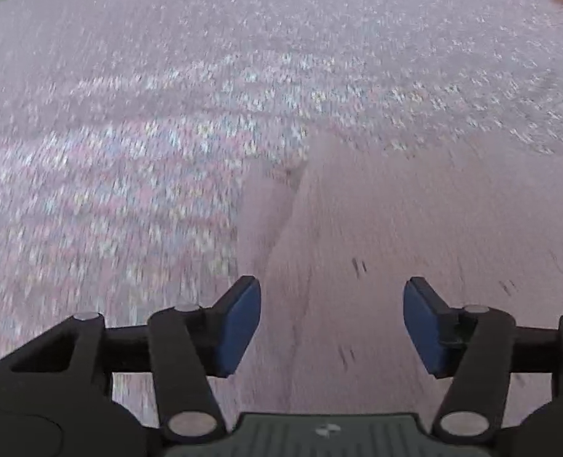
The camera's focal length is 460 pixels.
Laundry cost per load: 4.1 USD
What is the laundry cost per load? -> The laundry cost per load is 4.1 USD.
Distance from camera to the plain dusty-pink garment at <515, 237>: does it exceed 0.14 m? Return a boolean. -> true
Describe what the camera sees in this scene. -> A plain dusty-pink piece of fabric, which looks like a garment, lies on a pinkish cloth covered in a small floral pattern. The black fingers of a gripper with blue pads reach in from the bottom of the view. The picture is a little blurry.
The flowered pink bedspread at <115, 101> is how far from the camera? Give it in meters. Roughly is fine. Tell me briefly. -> Somewhere near 0.36 m.
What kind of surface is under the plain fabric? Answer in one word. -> Cloth
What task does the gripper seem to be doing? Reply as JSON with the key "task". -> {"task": "handling a piece of fabric, perhaps to pick it up or fold it"}
